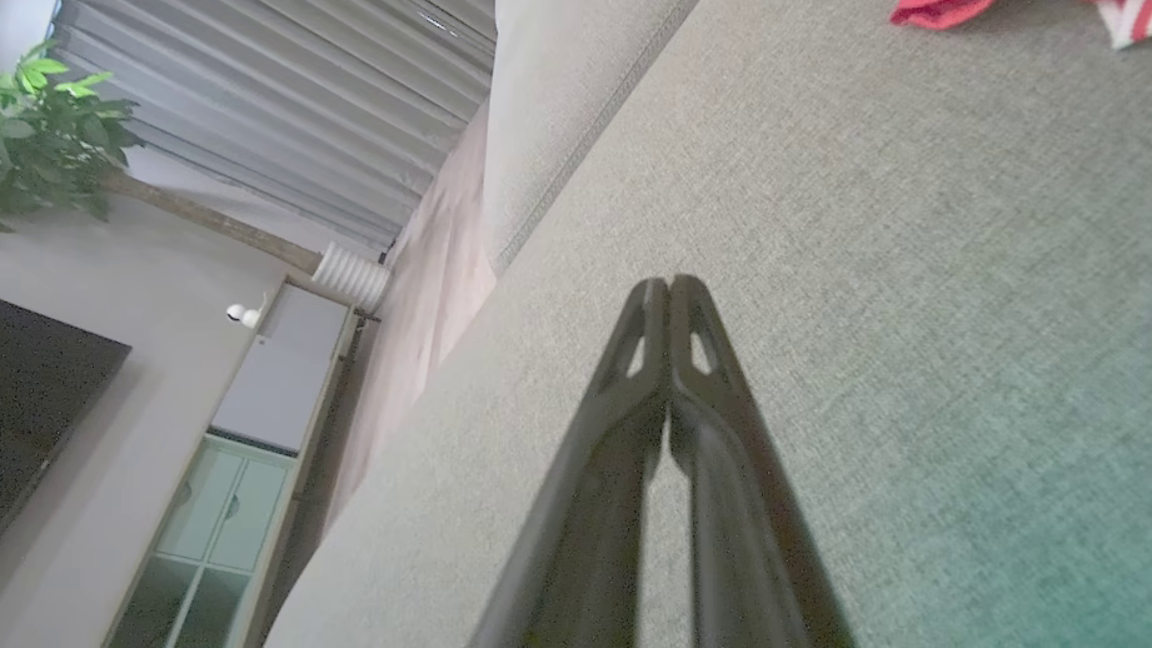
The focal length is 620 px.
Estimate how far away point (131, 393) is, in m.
2.38
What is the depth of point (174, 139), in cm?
347.0
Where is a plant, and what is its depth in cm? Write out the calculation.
Pixel: (41, 136)
Edges: (28, 52), (49, 209)
Size in pixels = √((49 − 28)² + (209 − 52)²) = 158 px
Real size ≈ 69.5 cm
Distance = focal length × real size / size in pixels = 620 × 69.5 / 158 = 272.7 cm
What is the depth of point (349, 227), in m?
3.96
